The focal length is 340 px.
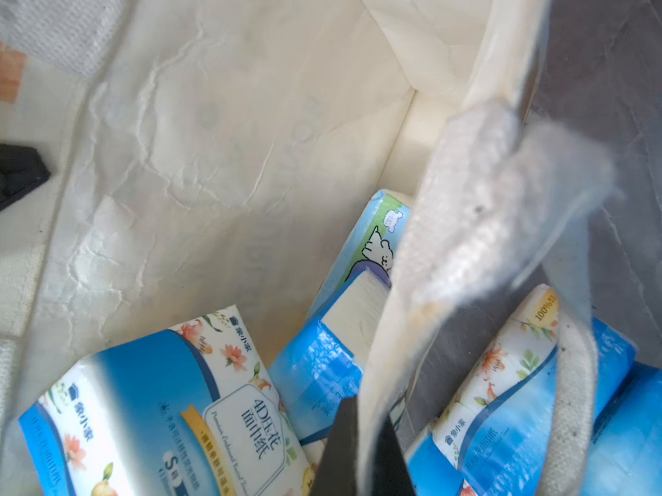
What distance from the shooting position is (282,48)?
0.193 meters

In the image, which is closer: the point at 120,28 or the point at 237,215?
the point at 120,28

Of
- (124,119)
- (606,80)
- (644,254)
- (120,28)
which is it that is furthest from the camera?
(606,80)

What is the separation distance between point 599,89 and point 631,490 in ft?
1.033

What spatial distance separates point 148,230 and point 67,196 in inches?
1.57

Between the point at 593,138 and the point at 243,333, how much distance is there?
13.87 inches

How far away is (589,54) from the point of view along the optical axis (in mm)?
314

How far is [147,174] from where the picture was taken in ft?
0.610

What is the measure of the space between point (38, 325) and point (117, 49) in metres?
0.131

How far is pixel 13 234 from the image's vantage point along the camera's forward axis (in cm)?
16.3

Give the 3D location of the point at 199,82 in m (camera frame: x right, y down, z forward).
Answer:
(-0.067, -0.080, 0.177)

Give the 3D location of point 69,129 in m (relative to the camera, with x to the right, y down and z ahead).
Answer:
(-0.112, -0.049, 0.156)

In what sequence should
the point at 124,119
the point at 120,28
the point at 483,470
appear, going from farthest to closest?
the point at 483,470 → the point at 124,119 → the point at 120,28

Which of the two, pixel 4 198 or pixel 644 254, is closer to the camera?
pixel 4 198

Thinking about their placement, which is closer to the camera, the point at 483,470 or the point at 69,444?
the point at 69,444

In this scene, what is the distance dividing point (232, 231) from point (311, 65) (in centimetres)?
11.7

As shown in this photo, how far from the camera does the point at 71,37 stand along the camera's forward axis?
0.141 metres

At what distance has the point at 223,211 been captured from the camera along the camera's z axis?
0.233 m

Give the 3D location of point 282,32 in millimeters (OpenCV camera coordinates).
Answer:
(-26, -113, 186)

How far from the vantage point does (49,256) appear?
175 mm

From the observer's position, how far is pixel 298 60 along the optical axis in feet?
0.672

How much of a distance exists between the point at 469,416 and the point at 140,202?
23.9cm

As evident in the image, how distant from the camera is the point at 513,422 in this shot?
22.1 cm
